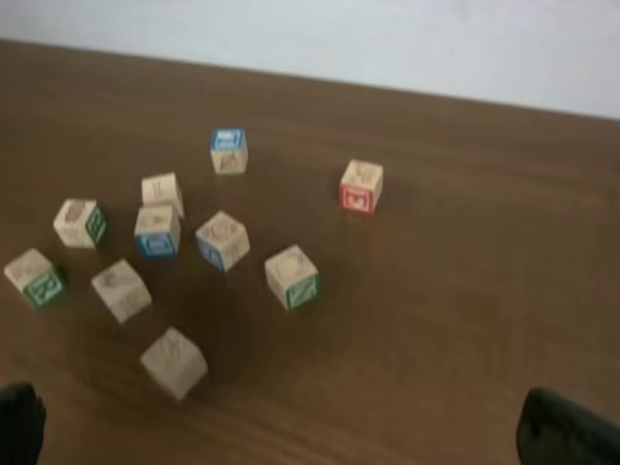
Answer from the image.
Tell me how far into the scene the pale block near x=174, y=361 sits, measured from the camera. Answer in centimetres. It's about 33.4cm away.
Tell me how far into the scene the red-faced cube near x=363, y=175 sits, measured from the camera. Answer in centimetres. It's about 43.8cm away.
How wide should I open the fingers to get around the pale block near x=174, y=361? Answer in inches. Close to 1.6in.
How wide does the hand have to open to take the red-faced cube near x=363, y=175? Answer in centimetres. I'd estimate 3.6cm.
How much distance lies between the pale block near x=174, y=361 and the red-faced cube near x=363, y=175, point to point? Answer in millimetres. Best guess: 222mm.
